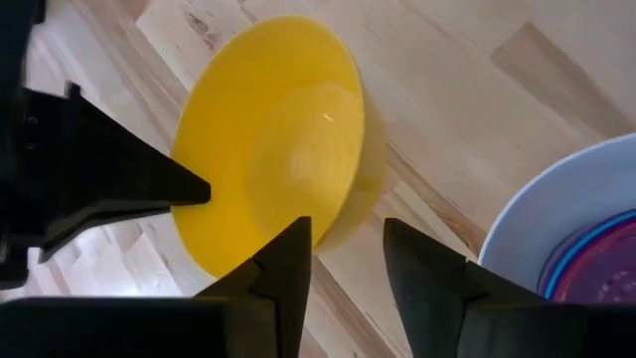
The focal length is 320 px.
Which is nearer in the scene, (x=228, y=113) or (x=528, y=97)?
(x=228, y=113)

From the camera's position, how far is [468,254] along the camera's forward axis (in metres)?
0.209

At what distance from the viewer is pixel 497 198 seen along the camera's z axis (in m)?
0.204

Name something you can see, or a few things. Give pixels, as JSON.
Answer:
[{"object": "blue bowl", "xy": [570, 268]}]

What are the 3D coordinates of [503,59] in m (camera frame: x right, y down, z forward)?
(0.117, -0.080, 0.205)

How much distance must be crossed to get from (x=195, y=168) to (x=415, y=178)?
0.468 feet

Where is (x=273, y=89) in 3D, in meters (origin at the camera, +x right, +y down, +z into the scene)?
(-0.025, -0.049, 0.171)

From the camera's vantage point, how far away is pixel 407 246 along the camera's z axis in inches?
3.29

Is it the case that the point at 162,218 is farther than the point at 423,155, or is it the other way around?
the point at 162,218

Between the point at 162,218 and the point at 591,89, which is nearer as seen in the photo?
the point at 591,89

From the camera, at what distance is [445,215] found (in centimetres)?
21.5

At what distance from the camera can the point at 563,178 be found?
0.495 feet

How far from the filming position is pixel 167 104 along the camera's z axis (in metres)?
0.313

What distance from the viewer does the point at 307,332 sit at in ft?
0.819

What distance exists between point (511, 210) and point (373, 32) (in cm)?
16.0

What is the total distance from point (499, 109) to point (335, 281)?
0.164 metres

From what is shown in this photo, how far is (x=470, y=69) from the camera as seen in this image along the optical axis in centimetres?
21.2

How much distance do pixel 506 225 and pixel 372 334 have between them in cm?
12.7
